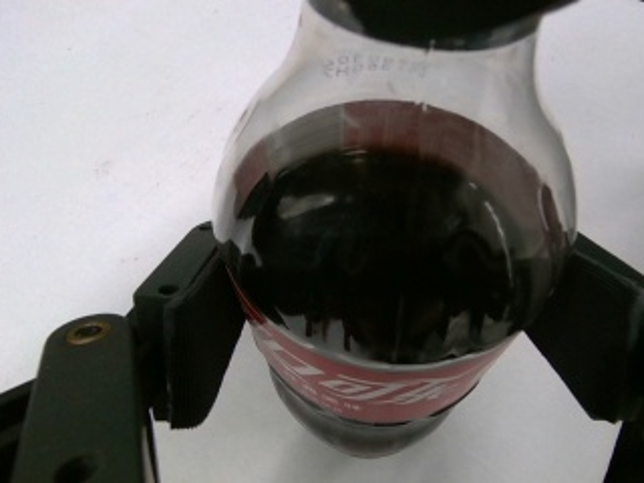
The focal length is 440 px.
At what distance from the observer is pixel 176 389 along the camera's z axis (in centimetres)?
7.8

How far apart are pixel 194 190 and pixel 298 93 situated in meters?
0.185

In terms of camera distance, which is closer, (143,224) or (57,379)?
(57,379)

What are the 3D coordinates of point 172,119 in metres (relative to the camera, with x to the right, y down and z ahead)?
(-0.091, -0.074, 0.272)

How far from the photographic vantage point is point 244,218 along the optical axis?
76 mm

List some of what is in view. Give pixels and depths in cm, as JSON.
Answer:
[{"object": "cola bottle", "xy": [395, 292], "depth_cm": 6.6}]

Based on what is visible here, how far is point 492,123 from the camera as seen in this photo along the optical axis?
0.063m

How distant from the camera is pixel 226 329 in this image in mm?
93

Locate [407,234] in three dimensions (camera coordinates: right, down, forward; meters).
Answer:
(0.013, -0.001, 0.065)

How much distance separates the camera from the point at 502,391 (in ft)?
0.599

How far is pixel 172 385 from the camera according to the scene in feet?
0.255

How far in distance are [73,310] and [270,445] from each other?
109 millimetres

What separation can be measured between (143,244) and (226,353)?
0.148 meters

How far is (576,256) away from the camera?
0.085 meters

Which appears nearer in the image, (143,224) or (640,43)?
(143,224)

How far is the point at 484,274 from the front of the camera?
0.067m

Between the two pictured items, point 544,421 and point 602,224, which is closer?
point 544,421

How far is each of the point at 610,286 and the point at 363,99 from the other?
0.184 feet
